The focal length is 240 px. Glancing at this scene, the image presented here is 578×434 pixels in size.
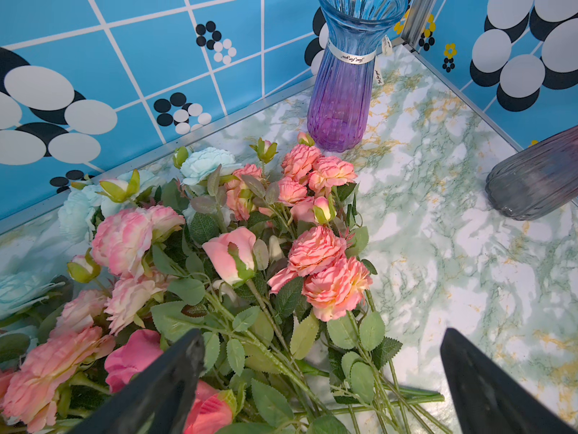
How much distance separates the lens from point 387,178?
0.41 metres

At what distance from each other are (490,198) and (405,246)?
18.8cm

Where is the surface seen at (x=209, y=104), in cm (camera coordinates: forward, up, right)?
(46.5, 19.8, -14.5)

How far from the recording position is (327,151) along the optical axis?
43.4 centimetres

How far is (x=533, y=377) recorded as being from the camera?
0.30 meters

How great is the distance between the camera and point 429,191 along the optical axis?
0.41m

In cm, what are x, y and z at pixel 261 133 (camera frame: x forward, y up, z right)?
(45.4, 14.7, -4.9)

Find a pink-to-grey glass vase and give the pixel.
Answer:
[568,161]

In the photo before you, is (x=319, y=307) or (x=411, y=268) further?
(x=411, y=268)

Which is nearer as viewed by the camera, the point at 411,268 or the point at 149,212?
the point at 149,212

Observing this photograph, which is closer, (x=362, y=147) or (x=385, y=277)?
(x=385, y=277)

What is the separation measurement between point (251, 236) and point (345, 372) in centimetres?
17.7

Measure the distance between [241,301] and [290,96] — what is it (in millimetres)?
393

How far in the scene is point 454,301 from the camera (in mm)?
341

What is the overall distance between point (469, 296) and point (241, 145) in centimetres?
44.0

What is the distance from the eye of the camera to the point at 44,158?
0.40 metres

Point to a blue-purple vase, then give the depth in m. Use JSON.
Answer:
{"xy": [342, 93], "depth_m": 0.328}

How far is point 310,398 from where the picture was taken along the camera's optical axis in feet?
0.90

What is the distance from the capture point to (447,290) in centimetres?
34.7
